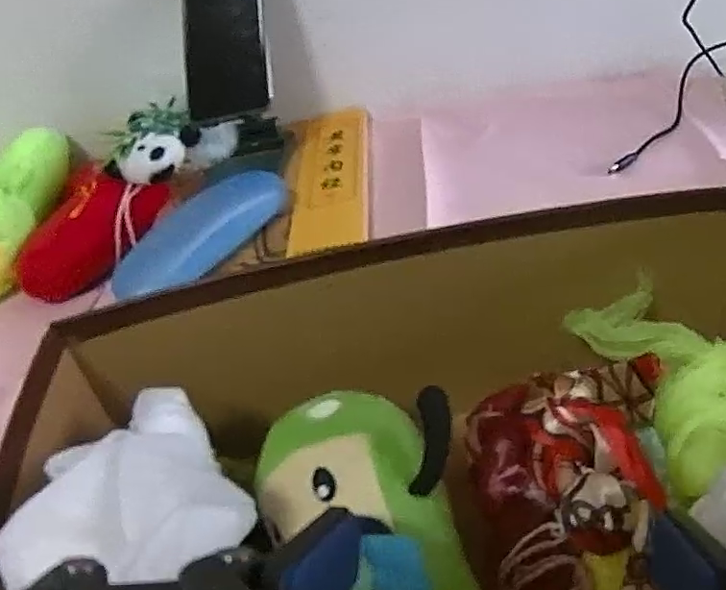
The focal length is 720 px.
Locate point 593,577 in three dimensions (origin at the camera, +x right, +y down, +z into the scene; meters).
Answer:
(0.077, 0.098, 0.223)

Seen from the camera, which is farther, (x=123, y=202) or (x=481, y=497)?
(x=123, y=202)

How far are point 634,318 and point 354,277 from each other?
0.398 feet

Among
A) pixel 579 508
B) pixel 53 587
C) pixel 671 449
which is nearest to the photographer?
pixel 53 587

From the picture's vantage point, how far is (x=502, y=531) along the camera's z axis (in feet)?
0.834

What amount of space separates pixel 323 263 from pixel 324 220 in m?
0.214

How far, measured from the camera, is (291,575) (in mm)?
106

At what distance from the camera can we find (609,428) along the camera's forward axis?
241 mm

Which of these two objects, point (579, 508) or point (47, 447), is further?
point (47, 447)

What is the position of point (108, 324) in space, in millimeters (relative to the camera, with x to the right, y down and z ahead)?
(-115, 11, 306)

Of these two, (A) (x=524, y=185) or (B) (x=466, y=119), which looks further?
(B) (x=466, y=119)

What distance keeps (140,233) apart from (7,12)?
0.266 metres

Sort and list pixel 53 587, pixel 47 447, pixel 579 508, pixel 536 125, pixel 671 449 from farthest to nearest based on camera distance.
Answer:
pixel 536 125 → pixel 47 447 → pixel 671 449 → pixel 579 508 → pixel 53 587

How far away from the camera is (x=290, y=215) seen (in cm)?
52.3

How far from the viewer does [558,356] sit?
327mm

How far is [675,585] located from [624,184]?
0.424m

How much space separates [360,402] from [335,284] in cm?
5.3

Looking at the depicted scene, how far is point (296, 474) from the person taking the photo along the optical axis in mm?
258

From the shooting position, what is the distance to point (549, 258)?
0.298 meters

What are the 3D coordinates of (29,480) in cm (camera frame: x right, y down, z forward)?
(-13.4, 6.8, 25.2)

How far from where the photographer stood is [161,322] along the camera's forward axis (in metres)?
0.307

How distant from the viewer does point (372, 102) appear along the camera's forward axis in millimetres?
641

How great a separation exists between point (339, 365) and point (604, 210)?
13.6 cm
